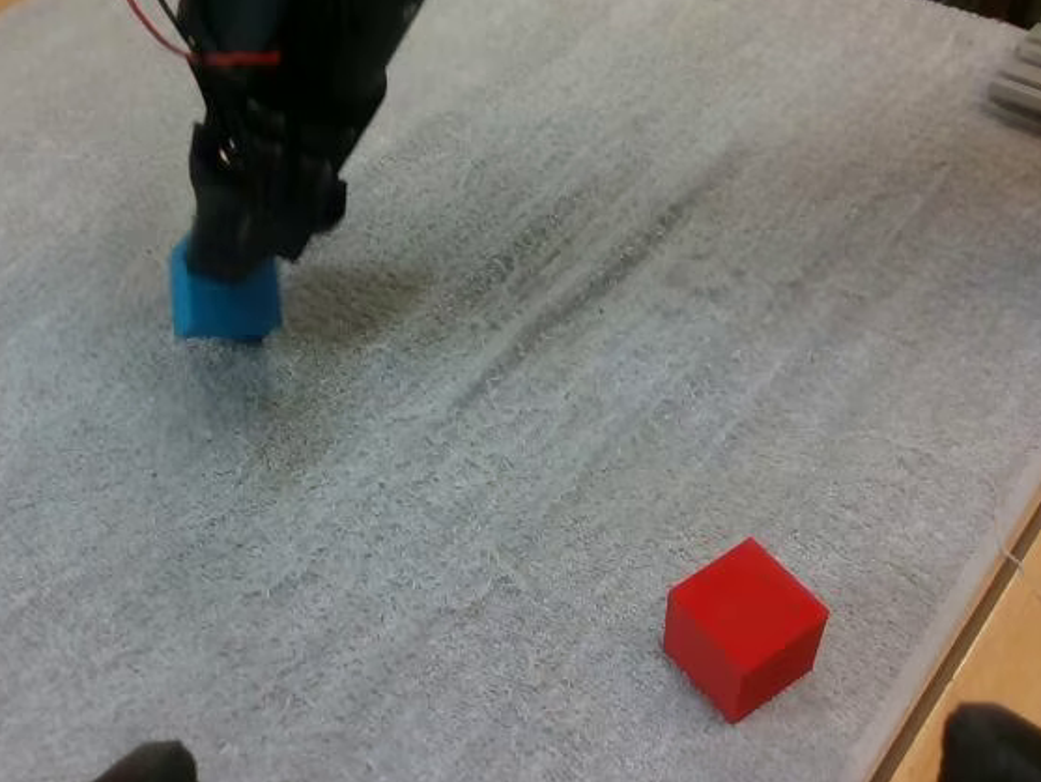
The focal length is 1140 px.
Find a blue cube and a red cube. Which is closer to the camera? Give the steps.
Blue cube: at (225, 300), depth: about 49.7 cm
Red cube: at (742, 627), depth: about 38.5 cm
Depths: 38.5 < 49.7
Answer: red cube
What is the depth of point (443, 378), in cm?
51.5
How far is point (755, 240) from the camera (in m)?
0.560
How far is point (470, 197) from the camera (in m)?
0.591
